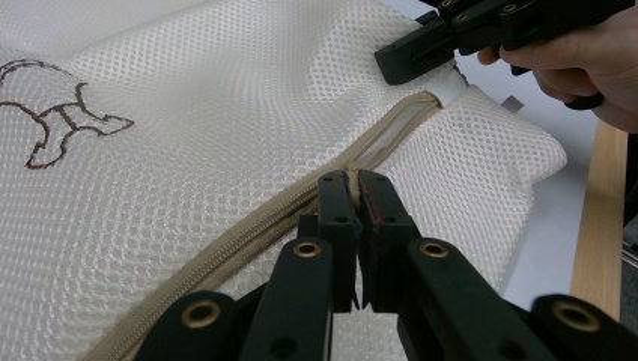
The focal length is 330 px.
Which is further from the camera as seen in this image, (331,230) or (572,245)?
(572,245)

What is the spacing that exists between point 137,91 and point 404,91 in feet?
0.526

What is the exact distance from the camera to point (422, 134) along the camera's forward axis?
0.188 meters

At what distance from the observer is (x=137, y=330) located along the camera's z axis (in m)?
0.089

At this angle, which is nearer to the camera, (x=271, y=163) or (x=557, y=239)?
(x=271, y=163)

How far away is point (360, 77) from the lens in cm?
20.9

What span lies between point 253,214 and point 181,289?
0.030m

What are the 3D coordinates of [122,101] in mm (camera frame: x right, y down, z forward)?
(-111, -45, 183)

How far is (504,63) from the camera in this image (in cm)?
34.2

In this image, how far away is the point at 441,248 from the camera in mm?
71

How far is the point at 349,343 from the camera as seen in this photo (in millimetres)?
105

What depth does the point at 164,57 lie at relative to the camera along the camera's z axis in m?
0.211

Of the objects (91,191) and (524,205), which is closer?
(91,191)

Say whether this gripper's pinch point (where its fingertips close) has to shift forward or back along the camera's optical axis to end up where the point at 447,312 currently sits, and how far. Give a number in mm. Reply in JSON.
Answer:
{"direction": "back", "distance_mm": 60}

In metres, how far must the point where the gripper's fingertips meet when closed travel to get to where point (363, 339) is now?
0.045

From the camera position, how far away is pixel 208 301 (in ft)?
0.192

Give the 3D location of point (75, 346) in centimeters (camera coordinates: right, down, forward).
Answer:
(-6.6, 4.5, 8.7)

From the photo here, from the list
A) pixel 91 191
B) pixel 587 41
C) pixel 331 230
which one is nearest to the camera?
pixel 331 230

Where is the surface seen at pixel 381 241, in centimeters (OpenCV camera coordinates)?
(1.5, 1.4, 7.7)

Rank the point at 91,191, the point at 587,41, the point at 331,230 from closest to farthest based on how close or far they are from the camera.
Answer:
the point at 331,230, the point at 91,191, the point at 587,41

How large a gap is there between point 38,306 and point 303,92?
15.9cm

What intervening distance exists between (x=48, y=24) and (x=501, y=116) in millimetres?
326

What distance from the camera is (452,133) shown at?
7.60 inches

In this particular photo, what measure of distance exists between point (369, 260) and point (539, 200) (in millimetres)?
205

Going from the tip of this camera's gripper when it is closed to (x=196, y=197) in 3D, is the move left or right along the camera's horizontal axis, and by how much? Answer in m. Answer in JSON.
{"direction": "left", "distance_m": 0.054}

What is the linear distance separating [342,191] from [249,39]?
7.20 inches

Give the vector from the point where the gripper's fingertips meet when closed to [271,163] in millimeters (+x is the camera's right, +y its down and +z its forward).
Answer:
(-29, -15, 22)
